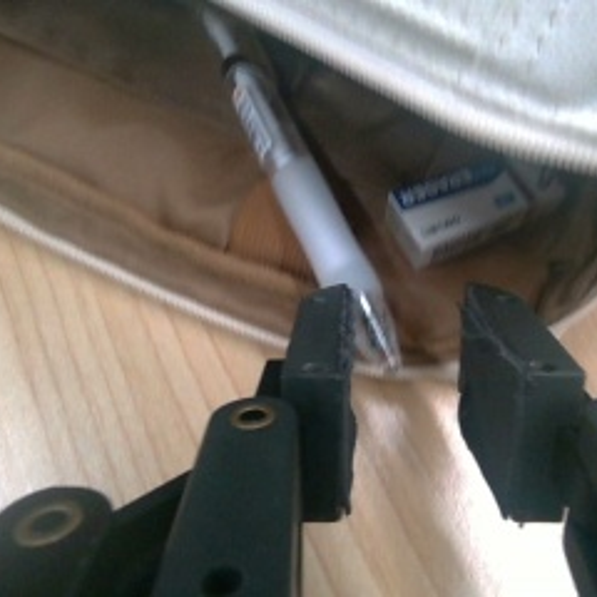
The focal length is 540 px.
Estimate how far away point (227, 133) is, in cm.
15.2
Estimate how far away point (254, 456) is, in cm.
6.1
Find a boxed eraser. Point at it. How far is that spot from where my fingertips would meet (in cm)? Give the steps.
Where the fingertips would meet: pixel (402, 329), depth ~ 11.2 cm
Boxed eraser: pixel (451, 212), depth ~ 12.9 cm
Forward = object depth - fingertip depth = 12.9 - 11.2 = 1.7 cm
Right of the fingertips ~ 1.3 cm
Down from the fingertips ~ -2.7 cm
Straight-line distance = sqrt(forward**2 + right**2 + down**2) = sqrt(1.7**2 + 1.3**2 + (-2.7)**2) = 3.4 cm
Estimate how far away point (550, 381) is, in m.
0.07
